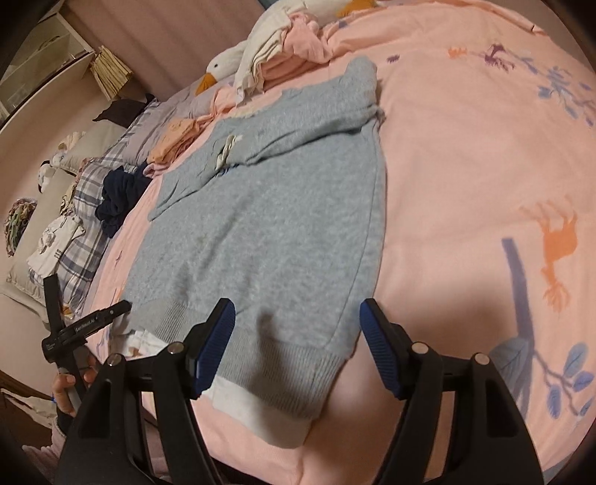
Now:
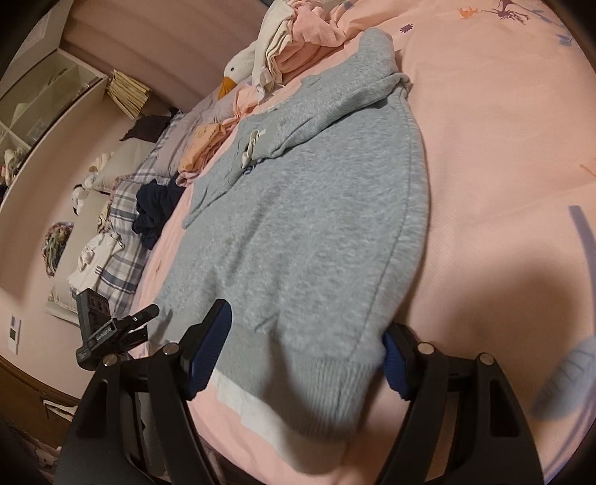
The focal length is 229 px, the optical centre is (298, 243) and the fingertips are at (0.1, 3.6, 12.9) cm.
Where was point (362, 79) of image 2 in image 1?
[342, 107]
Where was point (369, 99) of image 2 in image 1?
[345, 126]
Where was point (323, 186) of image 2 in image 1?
[293, 200]
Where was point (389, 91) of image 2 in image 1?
[364, 121]
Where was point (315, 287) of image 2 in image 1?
[287, 288]
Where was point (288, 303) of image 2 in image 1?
[264, 300]
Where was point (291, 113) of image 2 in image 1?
[269, 125]
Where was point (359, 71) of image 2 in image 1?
[341, 98]
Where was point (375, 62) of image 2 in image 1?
[357, 92]
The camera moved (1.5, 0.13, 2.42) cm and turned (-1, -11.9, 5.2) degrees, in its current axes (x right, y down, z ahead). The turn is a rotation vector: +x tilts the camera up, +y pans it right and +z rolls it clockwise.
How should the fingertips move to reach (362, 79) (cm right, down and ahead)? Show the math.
In image 1: (342, 107)
Lens distortion: too large to triangulate
Estimated depth ≈ 17.1 cm
Right of the camera ≈ 6.1 cm
Down from the camera ≈ -15.7 cm
From the fingertips = (right, down, depth) − fingertips = (6.1, -15.7, 17.1) − (0.1, 3.6, 12.9) = (6.0, -19.3, 4.2) cm
Between the fingers? no
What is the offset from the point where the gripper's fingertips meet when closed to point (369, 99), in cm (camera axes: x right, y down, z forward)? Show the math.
In image 1: (345, 126)
Lens distortion: too large to triangulate
Estimated depth ≈ 17.2 cm
Right of the camera ≈ 6.5 cm
Down from the camera ≈ -13.2 cm
From the fingertips = (right, down, depth) − fingertips = (6.5, -13.2, 17.2) − (0.1, 3.6, 12.9) = (6.4, -16.8, 4.3) cm
Between the fingers? no
